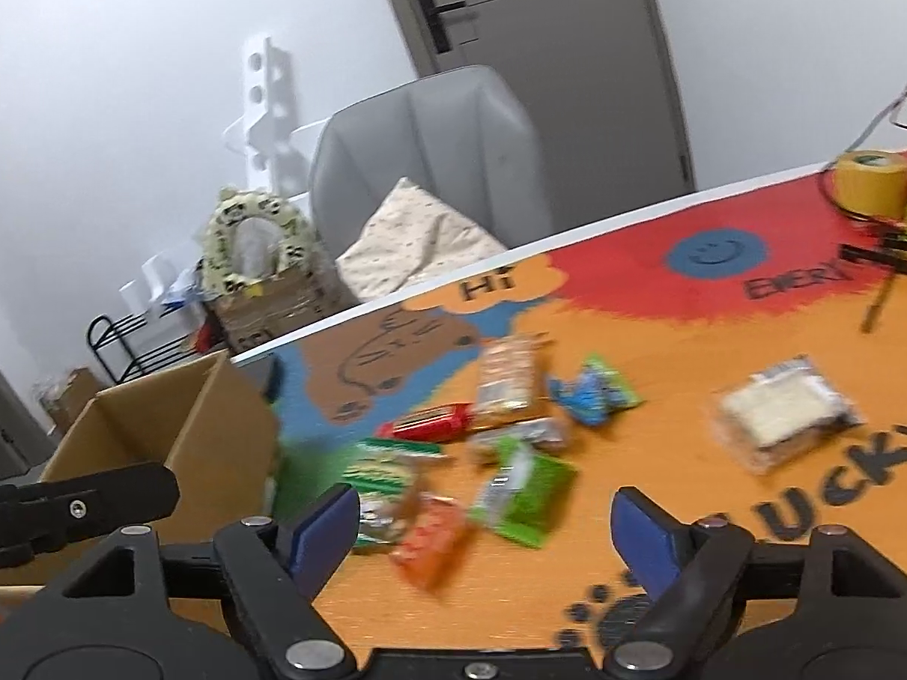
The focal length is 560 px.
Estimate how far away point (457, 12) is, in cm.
157.3
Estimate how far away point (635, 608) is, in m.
0.232
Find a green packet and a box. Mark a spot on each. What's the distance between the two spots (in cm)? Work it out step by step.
Green packet: at (517, 499), depth ≈ 28.0 cm
Box: at (201, 419), depth ≈ 30.7 cm
Offset in the image plane ≈ 19.1 cm
Depth offset = 30.7 - 28.0 = 2.7 cm
Straight-line distance = √(offset in the image plane² + depth offset²) = √(19.1² + 2.7²) = 19.3 cm
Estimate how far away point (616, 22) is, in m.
1.613
